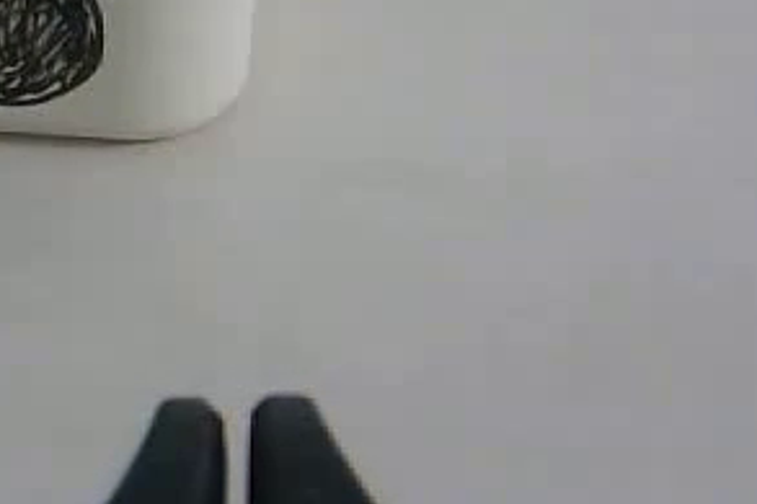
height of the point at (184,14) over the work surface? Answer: 5.7 cm
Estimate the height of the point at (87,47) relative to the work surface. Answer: 4.5 cm
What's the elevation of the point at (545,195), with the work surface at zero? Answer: 0.0 cm
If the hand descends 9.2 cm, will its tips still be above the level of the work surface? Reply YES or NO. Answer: YES
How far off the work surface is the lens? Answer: 27.0 cm
